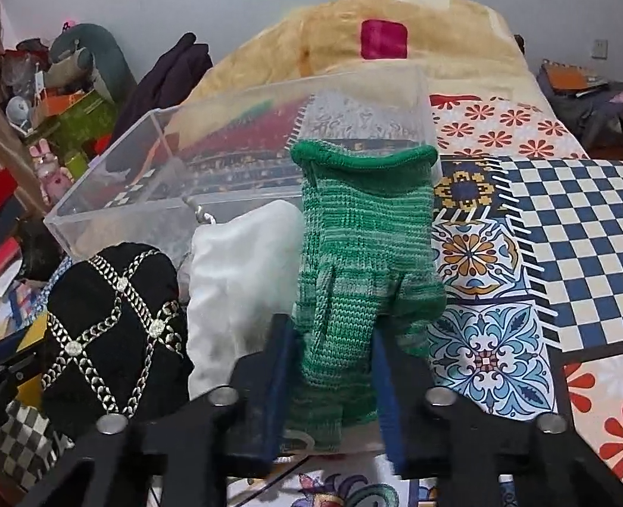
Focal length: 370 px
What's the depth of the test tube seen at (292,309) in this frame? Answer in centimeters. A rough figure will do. Not in the image.
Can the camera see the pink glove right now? Nope.
